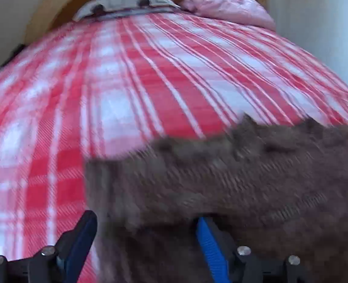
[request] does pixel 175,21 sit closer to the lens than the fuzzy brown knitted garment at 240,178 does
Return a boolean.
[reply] False
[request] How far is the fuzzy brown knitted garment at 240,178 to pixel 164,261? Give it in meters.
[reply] 0.083
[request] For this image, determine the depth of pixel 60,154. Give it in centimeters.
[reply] 16.9
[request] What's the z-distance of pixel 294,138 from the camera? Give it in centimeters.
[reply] 18.5
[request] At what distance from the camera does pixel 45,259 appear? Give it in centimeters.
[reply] 5.1
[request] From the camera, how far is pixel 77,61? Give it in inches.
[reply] 14.8
